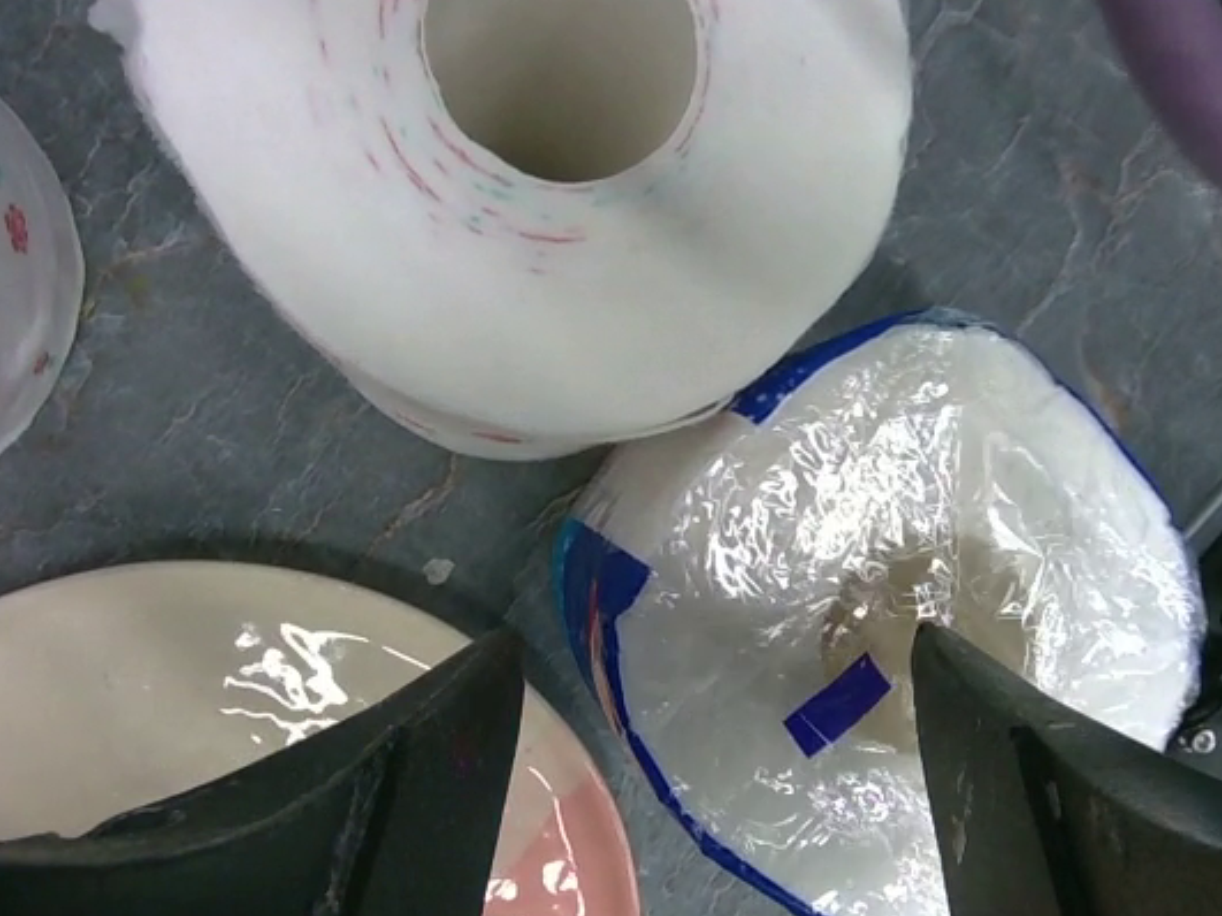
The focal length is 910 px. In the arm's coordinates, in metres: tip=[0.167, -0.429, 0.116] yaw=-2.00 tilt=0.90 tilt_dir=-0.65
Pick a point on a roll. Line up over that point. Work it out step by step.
Roll: at (755, 558)
Spot straight below the gripper: (716, 652)
Gap right in the image: about 0.005 m
Gap up in the image: about 0.016 m
Image right, in the arm's axes = (cos(yaw), sin(yaw)) = (cos(-2.00), sin(-2.00)) = (-0.416, -0.909)
Image up, in the arm's axes = (-sin(yaw), cos(yaw)) = (0.909, -0.416)
Move = gap right * image right + gap up * image up = 0.005 * (-0.416, -0.909) + 0.016 * (0.909, -0.416) = (0.012, -0.011) m
New position = tip + move = (0.167, -0.429) + (0.012, -0.011) = (0.179, -0.440) m
Length of the move = sqrt(0.012^2 + (-0.011)^2) = 0.016 m
Lined up to begin with (within 0.02 m)? 0.016 < 0.02, so yes
